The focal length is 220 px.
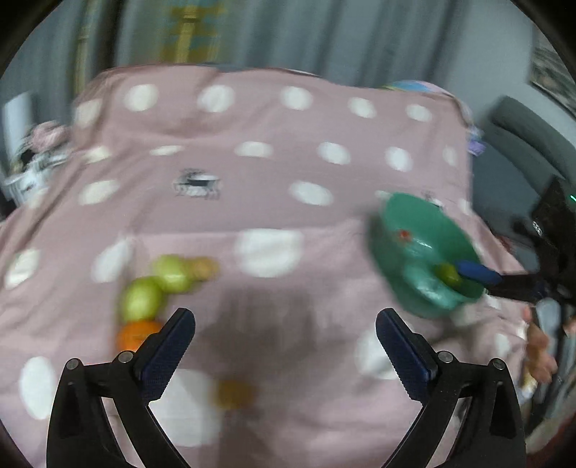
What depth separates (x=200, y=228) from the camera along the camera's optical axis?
0.244 m

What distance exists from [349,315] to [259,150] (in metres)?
0.390

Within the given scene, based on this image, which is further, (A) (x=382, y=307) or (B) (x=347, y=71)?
(B) (x=347, y=71)

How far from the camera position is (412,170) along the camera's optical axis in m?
0.526

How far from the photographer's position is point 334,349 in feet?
0.649

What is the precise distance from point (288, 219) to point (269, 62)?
31.68 inches

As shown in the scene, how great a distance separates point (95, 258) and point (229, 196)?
0.700 ft

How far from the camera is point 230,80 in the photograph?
0.401m

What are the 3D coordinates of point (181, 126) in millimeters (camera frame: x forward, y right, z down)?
(416, -239, -271)

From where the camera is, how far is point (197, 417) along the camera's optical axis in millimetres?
126

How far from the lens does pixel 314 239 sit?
0.272 m

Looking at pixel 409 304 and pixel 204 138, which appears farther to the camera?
pixel 204 138

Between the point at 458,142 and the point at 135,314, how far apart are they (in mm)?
839

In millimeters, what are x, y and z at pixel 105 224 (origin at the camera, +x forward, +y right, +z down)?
(228, -246, -28)

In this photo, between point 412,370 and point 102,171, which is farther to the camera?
point 102,171

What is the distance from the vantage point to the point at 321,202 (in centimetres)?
37.4

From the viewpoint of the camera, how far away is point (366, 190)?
44.8 centimetres
